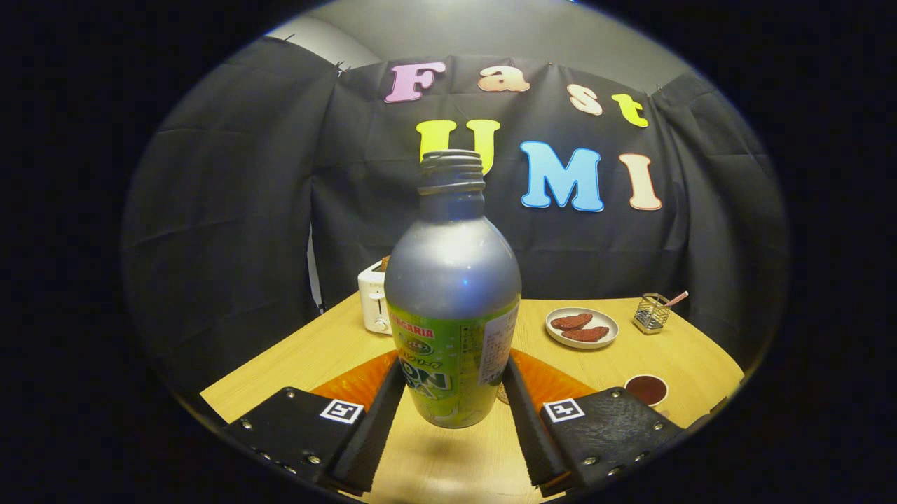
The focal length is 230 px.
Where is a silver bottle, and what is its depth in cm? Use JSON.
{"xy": [452, 280], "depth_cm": 8.0}
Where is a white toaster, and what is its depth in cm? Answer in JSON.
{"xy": [373, 301], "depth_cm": 44.5}
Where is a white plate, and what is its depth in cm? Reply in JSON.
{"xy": [582, 327], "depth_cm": 47.8}
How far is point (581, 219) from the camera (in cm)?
72.8
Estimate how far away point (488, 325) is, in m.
0.086
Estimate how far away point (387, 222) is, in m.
0.775
